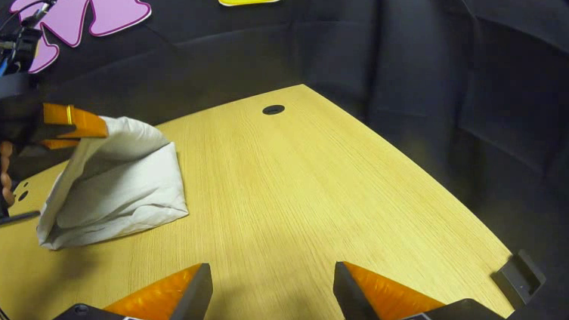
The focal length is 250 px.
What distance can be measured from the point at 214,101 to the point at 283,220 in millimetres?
490

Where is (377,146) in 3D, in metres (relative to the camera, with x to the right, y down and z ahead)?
(0.175, -0.029, 0.431)

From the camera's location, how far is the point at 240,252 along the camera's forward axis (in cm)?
28.0

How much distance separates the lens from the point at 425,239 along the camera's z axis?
249mm

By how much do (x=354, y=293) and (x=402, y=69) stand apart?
69.7cm

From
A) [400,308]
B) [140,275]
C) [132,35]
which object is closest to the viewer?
[400,308]

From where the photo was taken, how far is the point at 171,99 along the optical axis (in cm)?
59.7

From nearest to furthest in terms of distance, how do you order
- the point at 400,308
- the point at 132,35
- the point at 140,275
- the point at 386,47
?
the point at 400,308 < the point at 140,275 < the point at 132,35 < the point at 386,47

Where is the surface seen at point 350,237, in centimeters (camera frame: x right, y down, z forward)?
(8.2, 10.8, 27.8)

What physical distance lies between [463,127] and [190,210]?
0.694 meters

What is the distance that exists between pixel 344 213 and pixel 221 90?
52.3cm

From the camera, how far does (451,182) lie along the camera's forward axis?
0.611 metres

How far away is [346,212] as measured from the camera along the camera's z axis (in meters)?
0.314

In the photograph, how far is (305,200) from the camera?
1.137 feet

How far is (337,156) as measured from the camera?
0.426m

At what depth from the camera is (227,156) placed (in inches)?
18.79

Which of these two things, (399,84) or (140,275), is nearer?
(140,275)

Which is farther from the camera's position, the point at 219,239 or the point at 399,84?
the point at 399,84

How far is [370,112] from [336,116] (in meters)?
0.292

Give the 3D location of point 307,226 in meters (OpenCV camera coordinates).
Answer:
(0.030, 0.098, 0.303)

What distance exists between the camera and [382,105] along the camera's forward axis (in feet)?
2.384

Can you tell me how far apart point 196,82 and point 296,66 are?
11.99 inches
